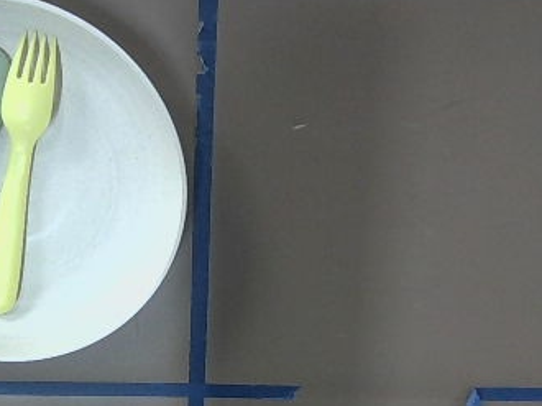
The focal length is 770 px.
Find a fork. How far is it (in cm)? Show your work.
Location: (27, 106)
Opposite edges: (1, 312), (36, 33)
Size in the image = sqrt((36 - 1)^2 + (312 - 33)^2) = 281 px
Real size ≈ 15.4 cm
Depth = focal length * real size / size in the image = 770 * 15.4 / 281 = 42.2 cm
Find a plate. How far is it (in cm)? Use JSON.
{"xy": [107, 193], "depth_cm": 42.1}
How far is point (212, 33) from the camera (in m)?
0.393
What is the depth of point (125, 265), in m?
0.425
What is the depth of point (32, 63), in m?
0.386
